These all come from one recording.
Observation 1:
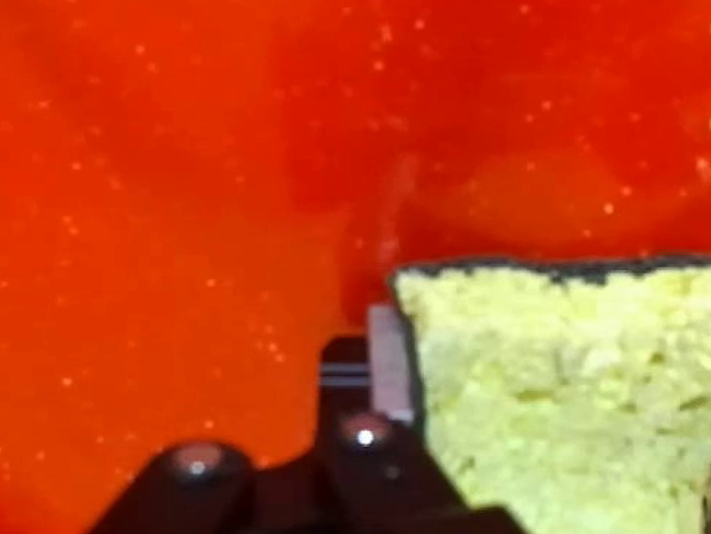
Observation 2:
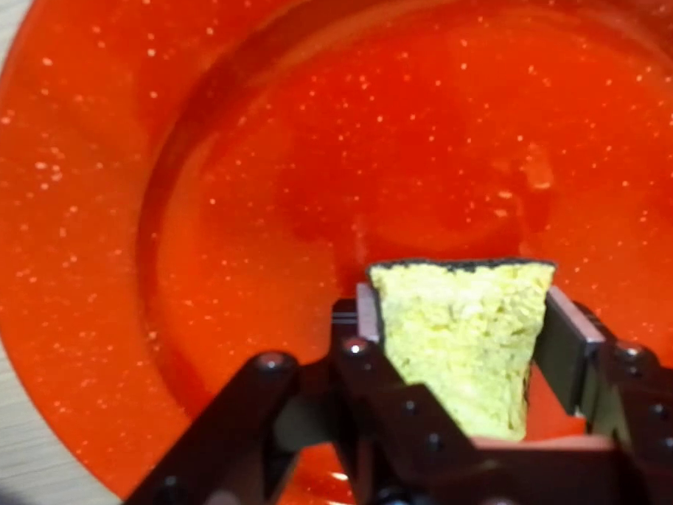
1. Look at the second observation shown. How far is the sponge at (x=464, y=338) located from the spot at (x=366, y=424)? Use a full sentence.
In the real scene, the sponge at (x=464, y=338) and the spot at (x=366, y=424) are separated by 6.0 cm, point to point.
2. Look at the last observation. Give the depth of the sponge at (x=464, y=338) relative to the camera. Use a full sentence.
The distance between the camera and the sponge at (x=464, y=338) comes out to 15.2 cm.
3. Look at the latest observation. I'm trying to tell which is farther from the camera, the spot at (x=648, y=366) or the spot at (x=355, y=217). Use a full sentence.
Ranking the spot at (x=648, y=366) and the spot at (x=355, y=217) by depth, the farther comes out as the spot at (x=355, y=217).
